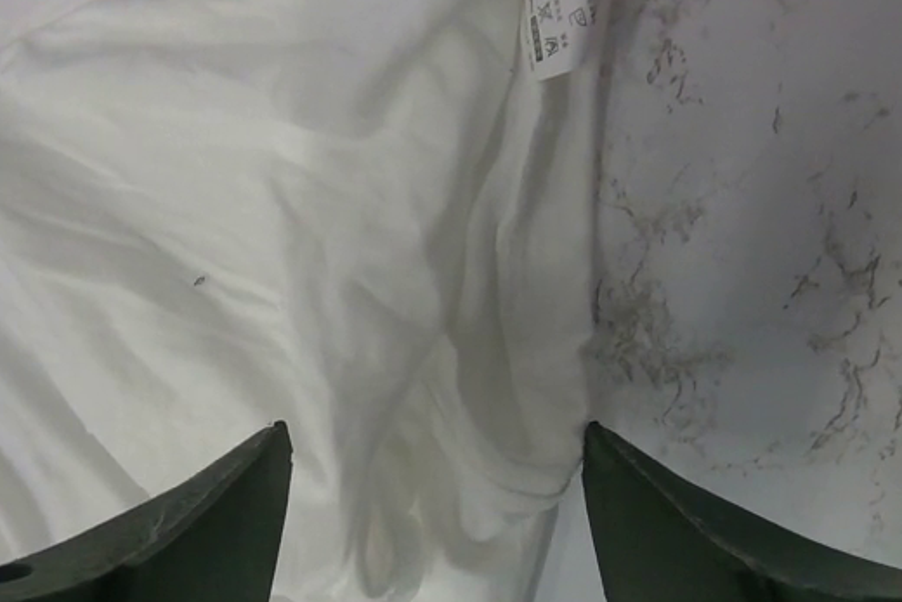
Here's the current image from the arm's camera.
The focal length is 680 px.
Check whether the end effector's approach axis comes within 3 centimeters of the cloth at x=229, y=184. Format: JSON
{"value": false}
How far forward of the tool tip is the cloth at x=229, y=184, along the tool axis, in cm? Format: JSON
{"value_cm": 6.2}
